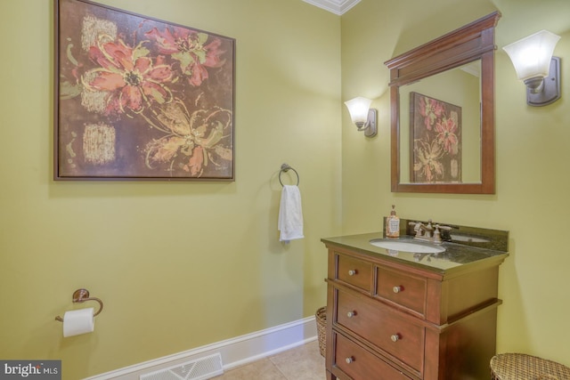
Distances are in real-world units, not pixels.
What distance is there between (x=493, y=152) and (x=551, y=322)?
0.82m

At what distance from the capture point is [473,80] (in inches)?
60.9

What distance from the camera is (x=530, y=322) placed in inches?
53.6

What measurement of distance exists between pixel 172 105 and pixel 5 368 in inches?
64.4

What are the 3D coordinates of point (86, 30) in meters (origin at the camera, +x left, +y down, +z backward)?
(1.08, -0.86, -1.56)

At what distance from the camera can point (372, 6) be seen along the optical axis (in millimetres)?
2156

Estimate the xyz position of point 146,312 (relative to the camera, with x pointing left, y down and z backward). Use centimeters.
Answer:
(85, 75, -175)

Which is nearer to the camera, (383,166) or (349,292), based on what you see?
(349,292)

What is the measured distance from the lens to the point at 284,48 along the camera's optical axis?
219 cm

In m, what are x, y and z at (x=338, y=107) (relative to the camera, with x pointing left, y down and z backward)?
(-0.46, -0.71, -2.46)

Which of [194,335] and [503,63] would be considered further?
[194,335]

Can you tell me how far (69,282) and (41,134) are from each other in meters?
0.80

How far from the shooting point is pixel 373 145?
216cm

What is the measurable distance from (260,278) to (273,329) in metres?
0.41

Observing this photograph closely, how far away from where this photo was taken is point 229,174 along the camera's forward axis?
76.6 inches

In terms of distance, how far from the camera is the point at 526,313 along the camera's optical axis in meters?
1.37

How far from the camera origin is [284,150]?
2193mm

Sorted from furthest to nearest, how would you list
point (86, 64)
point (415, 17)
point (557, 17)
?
point (415, 17)
point (86, 64)
point (557, 17)

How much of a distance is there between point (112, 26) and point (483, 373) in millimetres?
2656

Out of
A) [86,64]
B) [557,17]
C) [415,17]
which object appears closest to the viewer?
[557,17]

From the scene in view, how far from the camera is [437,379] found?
1.16 metres

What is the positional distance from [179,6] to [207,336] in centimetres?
215

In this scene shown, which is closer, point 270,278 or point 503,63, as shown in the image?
point 503,63
